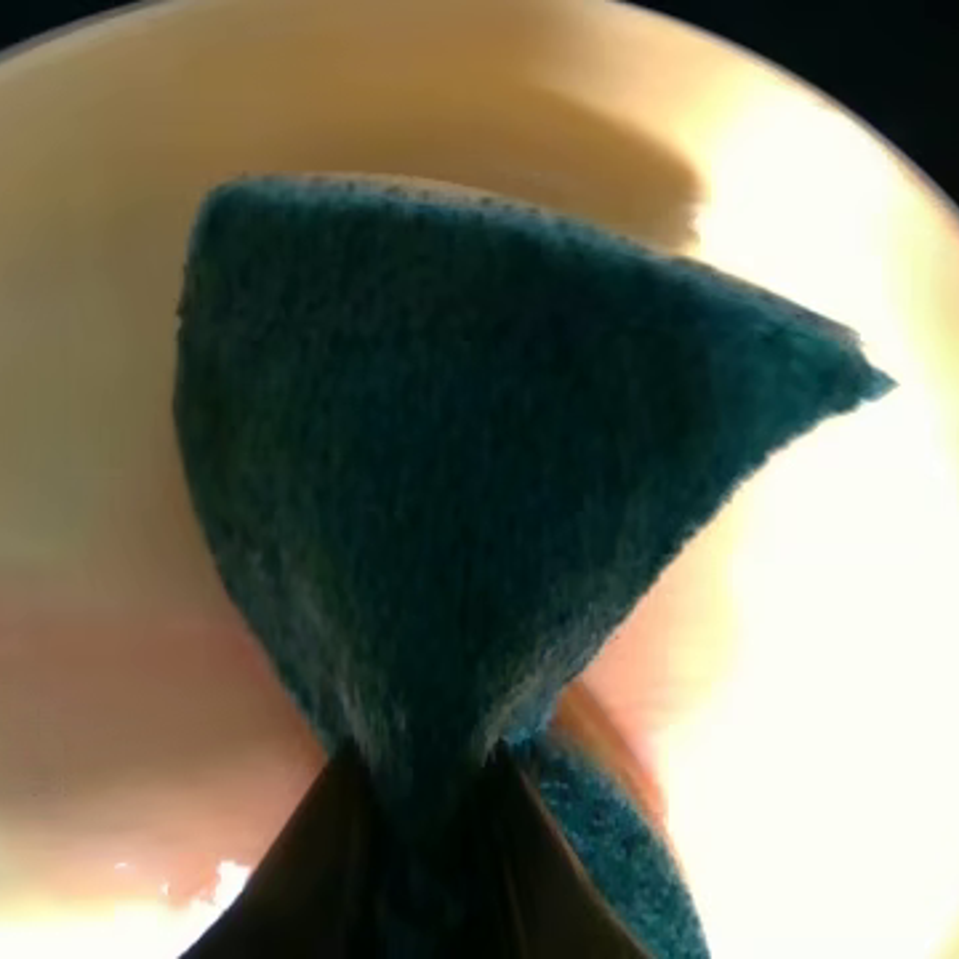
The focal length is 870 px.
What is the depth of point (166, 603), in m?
0.102
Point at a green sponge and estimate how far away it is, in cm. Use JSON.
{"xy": [494, 390], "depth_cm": 8.1}
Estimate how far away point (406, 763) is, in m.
0.080
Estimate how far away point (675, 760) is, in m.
0.116
